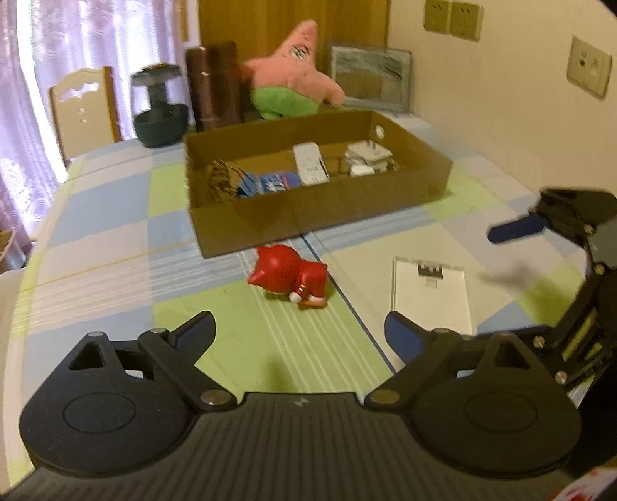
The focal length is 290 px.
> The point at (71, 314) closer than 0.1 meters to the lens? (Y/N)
N
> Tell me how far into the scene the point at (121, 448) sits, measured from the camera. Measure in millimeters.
Around 37 millimeters.
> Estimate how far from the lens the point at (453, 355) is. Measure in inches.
I'd estimate 3.1 inches.
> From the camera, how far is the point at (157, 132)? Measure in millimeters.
It's about 481 millimeters away.
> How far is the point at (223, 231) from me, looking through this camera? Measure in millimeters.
About 280 millimeters.
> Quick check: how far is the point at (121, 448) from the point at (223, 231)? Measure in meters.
roughly 0.252 meters
